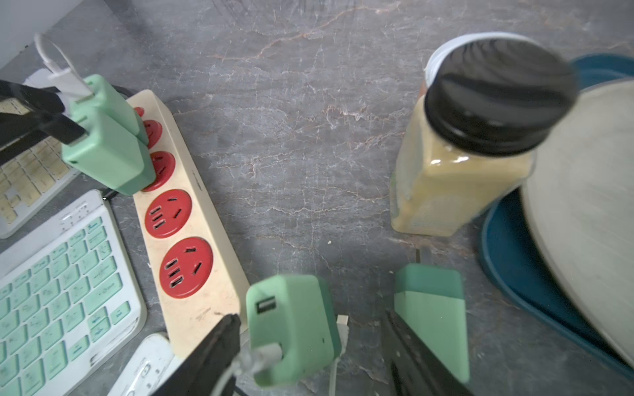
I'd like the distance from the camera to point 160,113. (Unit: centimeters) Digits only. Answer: 21.7
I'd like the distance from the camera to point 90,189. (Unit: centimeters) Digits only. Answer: 23.2
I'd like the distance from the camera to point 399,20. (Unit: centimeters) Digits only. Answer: 26.7
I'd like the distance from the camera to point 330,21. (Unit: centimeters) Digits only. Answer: 28.7
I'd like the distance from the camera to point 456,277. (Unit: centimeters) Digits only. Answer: 11.0
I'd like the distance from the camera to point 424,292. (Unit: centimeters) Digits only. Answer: 10.9
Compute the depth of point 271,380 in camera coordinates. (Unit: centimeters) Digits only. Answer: 8.3
